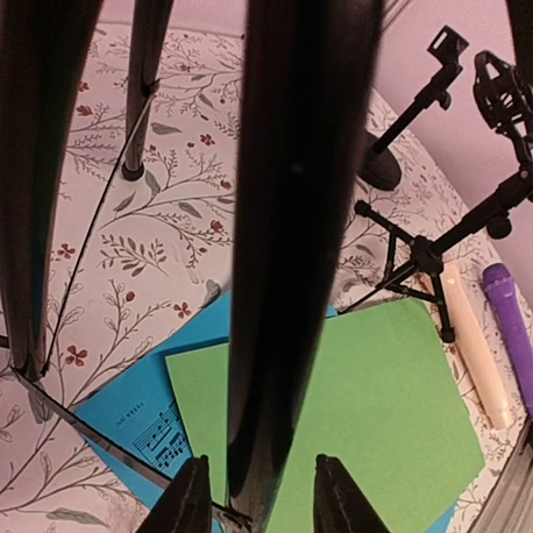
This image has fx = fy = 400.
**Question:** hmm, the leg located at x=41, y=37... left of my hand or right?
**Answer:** left

